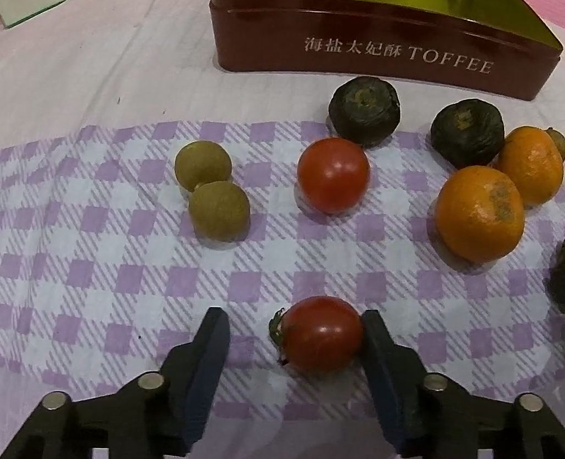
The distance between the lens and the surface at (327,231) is 6 inches.
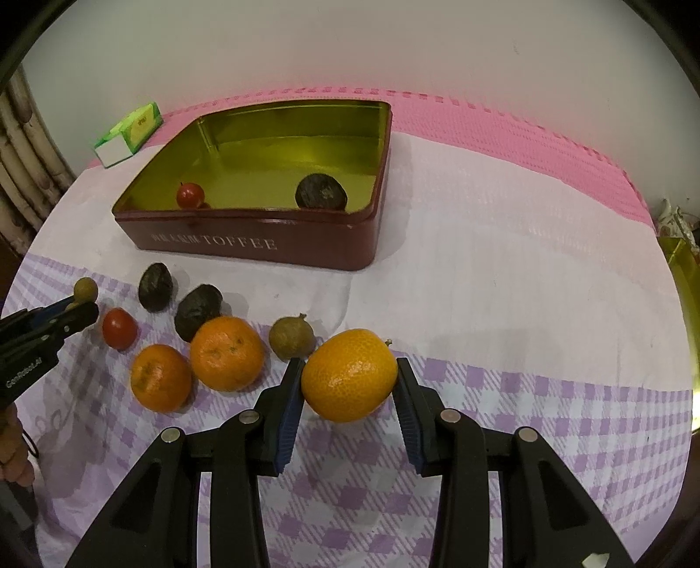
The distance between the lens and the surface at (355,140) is 10 inches.
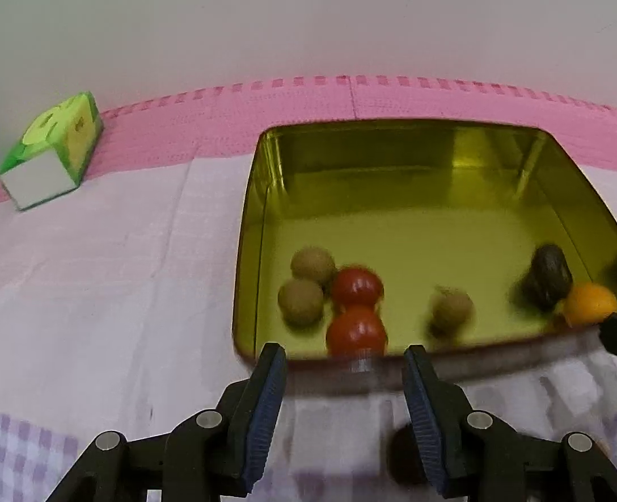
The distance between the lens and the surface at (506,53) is 14 inches.
